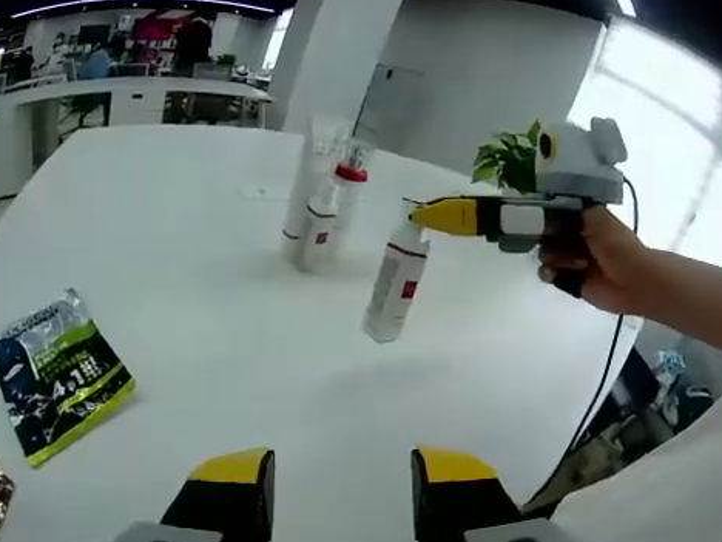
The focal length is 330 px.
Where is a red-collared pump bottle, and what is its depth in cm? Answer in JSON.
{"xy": [329, 213], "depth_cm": 36.3}
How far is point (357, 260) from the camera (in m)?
0.470
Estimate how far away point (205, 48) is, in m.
2.709
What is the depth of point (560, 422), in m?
0.329
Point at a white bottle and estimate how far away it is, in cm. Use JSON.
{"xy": [397, 286], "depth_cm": 26.1}
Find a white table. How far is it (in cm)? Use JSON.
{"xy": [185, 266], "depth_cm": 34.8}
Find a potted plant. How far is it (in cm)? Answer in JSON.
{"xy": [508, 158], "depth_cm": 88.7}
